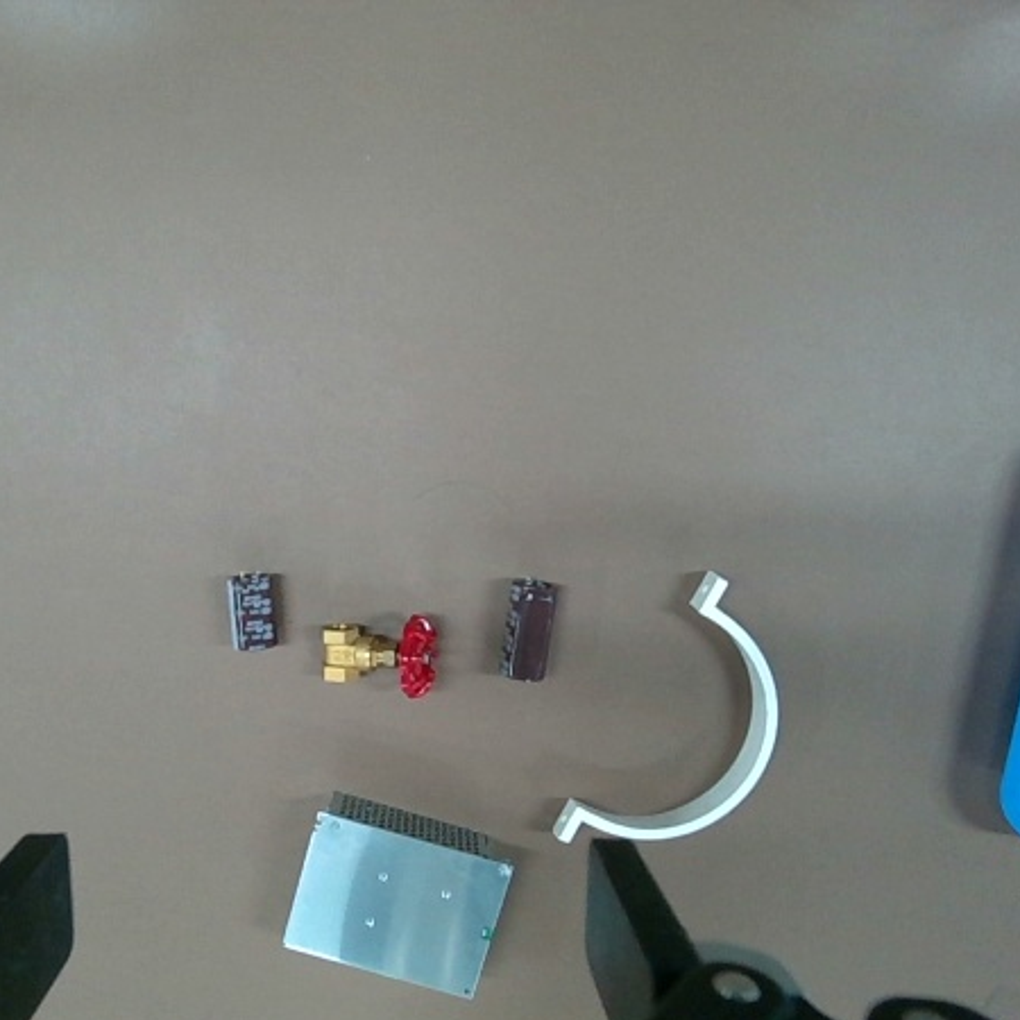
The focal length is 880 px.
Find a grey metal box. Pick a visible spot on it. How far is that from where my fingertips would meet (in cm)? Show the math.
Where the fingertips would meet: at (328, 885), depth ≈ 16.4 cm
Grey metal box: at (404, 889), depth ≈ 56.2 cm
Ahead = object depth - fingertip depth = 56.2 - 16.4 = 39.8 cm
Right of the fingertips ≈ 2.4 cm
Down from the fingertips ≈ 15.3 cm
Total distance = √(ahead² + right² + down²) = √(39.8² + 2.4² + 15.3²) = 42.7 cm
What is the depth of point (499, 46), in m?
0.533
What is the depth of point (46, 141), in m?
0.555
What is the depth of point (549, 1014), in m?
0.608
